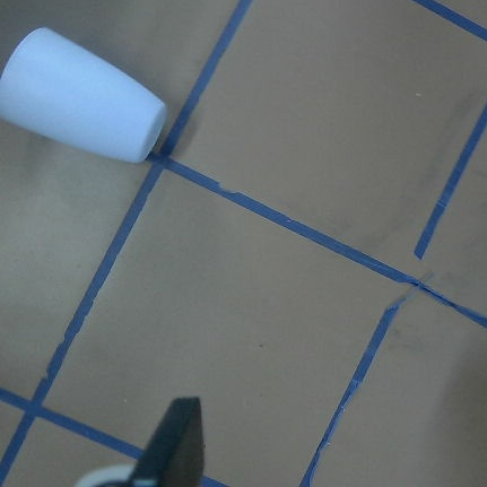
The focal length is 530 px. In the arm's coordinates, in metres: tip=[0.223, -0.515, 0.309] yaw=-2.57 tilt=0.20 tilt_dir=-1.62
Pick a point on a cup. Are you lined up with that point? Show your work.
Cup: at (59, 92)
Spot straight below the gripper: (295, 301)
Gap right in the image ≈ -0.174 m
Gap up in the image ≈ 0.166 m
Image right, in the arm's axes = (cos(yaw), sin(yaw)) = (cos(-2.57), sin(-2.57)) = (-0.841, -0.541)
Image up, in the arm's axes = (-sin(yaw), cos(yaw)) = (0.541, -0.841)
Move = gap right * image right + gap up * image up = -0.174 * (-0.841, -0.541) + 0.166 * (0.541, -0.841) = (0.236, -0.045) m
Goal = tip + move = (0.223, -0.515) + (0.236, -0.045) = (0.459, -0.560) m
Distance to move = sqrt(0.236^2 + (-0.045)^2) = 0.240 m
Lined up (within 0.02 m)? 0.240 >= 0.02, so no
